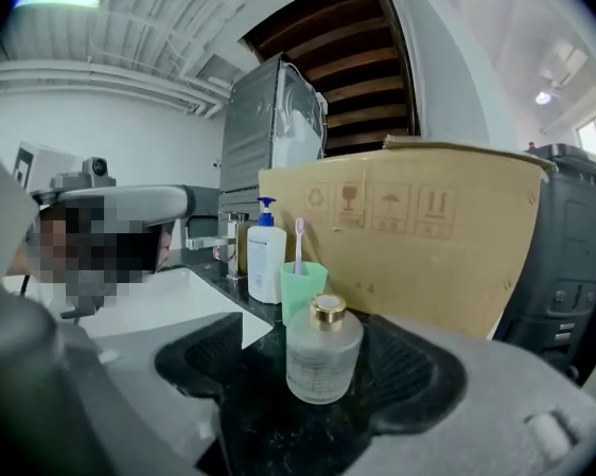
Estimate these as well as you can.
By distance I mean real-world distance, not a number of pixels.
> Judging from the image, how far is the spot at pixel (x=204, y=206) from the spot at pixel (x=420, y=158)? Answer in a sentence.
Measured in 3D, the distance from the spot at pixel (x=204, y=206) to the spot at pixel (x=420, y=158) is 234.9 centimetres.
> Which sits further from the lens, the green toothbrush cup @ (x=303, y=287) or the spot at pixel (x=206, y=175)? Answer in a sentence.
Of the spot at pixel (x=206, y=175) and the green toothbrush cup @ (x=303, y=287), the one with the larger depth is the spot at pixel (x=206, y=175).
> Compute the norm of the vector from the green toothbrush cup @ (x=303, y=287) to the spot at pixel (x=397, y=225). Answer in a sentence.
The straight-line distance between the green toothbrush cup @ (x=303, y=287) and the spot at pixel (x=397, y=225) is 15.5 centimetres.
